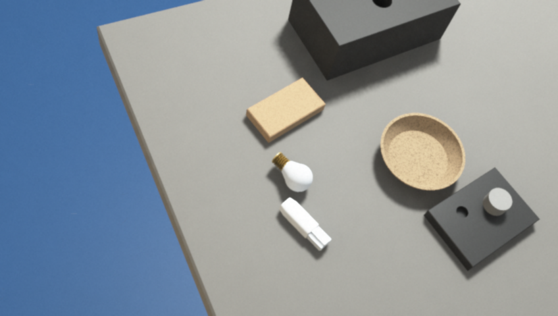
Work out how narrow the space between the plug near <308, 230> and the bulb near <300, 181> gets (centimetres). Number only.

0.8

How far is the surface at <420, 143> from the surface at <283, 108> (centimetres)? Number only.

12.6

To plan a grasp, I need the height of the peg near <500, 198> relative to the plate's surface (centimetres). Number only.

1.2

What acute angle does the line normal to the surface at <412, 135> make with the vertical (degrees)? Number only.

0

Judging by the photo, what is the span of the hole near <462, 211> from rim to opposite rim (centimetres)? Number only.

1.1

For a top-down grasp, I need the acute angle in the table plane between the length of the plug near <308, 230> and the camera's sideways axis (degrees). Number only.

46

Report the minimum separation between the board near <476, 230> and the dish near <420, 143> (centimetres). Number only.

0.9

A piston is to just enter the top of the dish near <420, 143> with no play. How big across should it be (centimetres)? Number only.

7.1

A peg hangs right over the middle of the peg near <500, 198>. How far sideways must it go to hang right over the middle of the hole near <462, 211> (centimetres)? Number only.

3.1

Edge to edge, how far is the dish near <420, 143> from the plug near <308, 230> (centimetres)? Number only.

7.9

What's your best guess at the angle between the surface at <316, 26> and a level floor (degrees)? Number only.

90

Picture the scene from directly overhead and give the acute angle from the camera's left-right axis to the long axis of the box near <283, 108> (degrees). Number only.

38

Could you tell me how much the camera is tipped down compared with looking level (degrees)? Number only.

61

